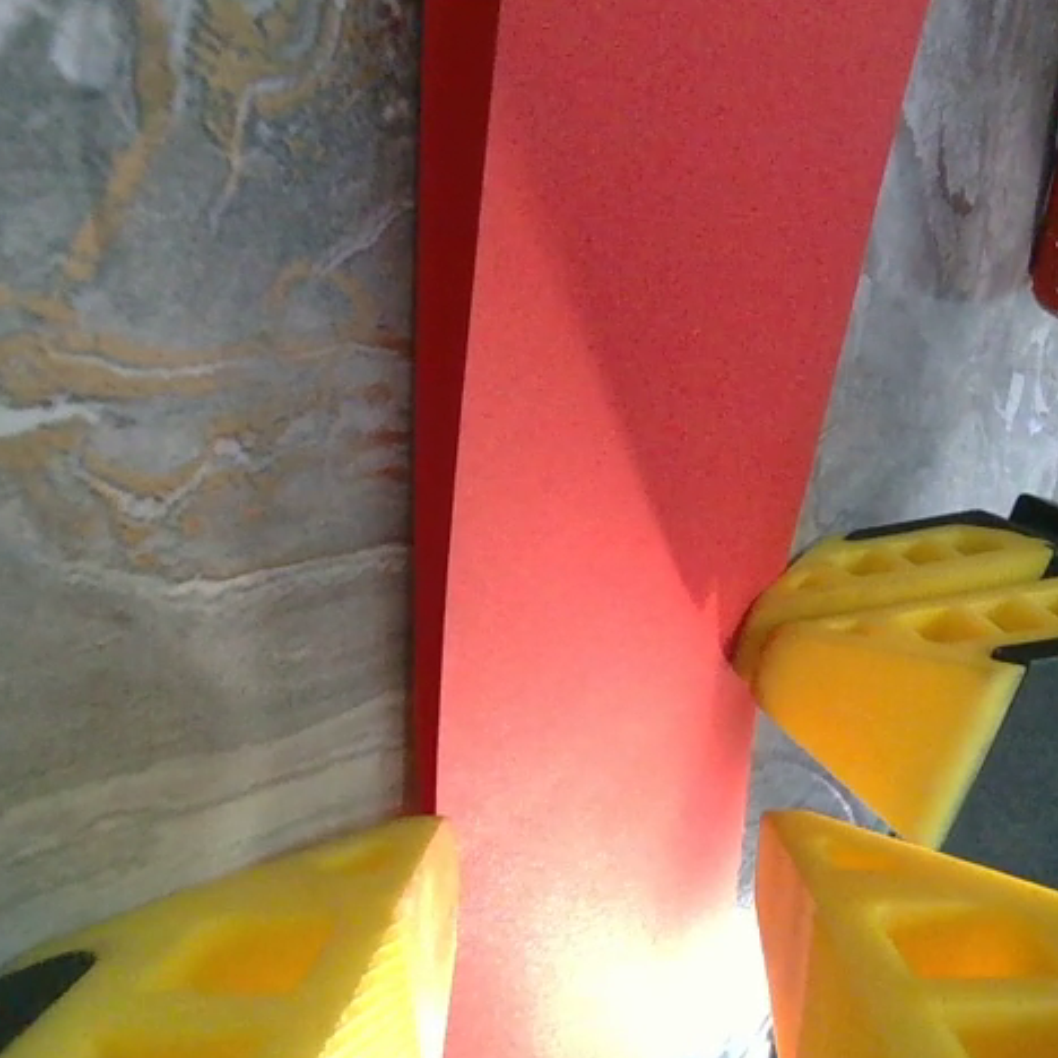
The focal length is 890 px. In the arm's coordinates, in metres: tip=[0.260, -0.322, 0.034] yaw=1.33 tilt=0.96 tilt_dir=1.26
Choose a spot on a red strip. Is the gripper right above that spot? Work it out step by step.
Red strip: pixel (647, 392)
Where the gripper would land: (470, 787)
Gap right in the picture ≈ 0.033 m
Gap up in the picture ≈ 0.039 m
Picture right, in the arm's axes = (cos(yaw), sin(yaw)) = (cos(1.33), sin(1.33)) = (0.238, 0.971)
Picture up, in the arm's axes = (-sin(yaw), cos(yaw)) = (-0.971, 0.238)
Move = gap right × picture right + gap up × picture up = 0.033 × (0.238, 0.971) + 0.039 × (-0.971, 0.238) = (-0.030, 0.041) m
Goal = tip + move = (0.260, -0.322) + (-0.030, 0.041) = (0.230, -0.281) m
Length of the move = √((-0.030)² + 0.041²) = 0.051 m
Lined up (within 0.02 m)? 0.051 ≥ 0.02, so no
